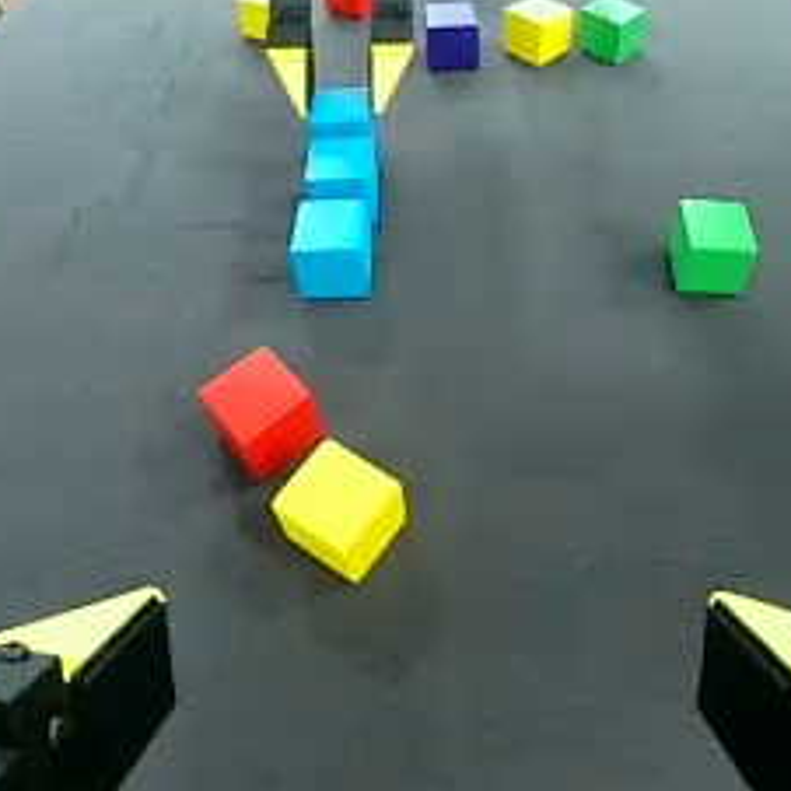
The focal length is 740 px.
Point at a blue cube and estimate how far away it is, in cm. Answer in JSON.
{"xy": [334, 239], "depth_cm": 30.1}
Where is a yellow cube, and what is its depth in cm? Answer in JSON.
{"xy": [341, 509], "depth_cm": 22.9}
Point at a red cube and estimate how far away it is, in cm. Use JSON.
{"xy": [264, 407], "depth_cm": 25.5}
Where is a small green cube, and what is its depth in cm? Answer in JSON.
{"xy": [614, 29], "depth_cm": 40.9}
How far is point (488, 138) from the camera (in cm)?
38.5
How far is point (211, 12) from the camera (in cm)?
49.3
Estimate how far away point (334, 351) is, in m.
0.303
